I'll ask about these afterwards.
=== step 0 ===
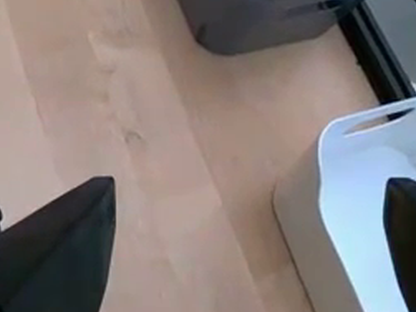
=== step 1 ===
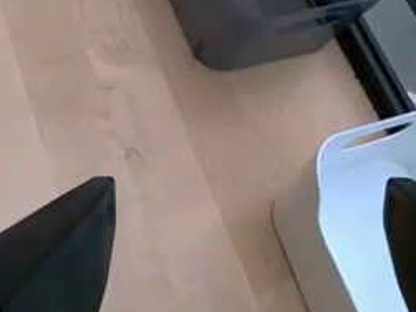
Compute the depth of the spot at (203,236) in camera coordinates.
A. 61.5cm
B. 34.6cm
B. 34.6cm
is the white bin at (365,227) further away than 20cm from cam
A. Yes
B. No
A. Yes
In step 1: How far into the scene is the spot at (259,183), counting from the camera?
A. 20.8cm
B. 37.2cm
B. 37.2cm
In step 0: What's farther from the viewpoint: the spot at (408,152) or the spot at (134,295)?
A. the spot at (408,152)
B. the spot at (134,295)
A. the spot at (408,152)
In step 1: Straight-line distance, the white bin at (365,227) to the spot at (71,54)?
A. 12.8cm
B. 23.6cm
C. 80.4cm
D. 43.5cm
B. 23.6cm
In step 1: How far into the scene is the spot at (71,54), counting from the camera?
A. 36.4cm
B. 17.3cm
A. 36.4cm
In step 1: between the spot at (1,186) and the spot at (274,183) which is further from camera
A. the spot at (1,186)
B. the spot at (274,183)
B. the spot at (274,183)
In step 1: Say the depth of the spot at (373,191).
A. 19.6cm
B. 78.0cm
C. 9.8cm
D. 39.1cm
D. 39.1cm
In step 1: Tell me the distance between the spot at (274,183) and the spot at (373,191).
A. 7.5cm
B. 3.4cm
A. 7.5cm
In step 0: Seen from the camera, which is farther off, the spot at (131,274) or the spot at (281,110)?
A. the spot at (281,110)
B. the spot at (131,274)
A. the spot at (281,110)
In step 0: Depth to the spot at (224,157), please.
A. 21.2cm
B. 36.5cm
B. 36.5cm
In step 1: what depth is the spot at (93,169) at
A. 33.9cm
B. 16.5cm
A. 33.9cm
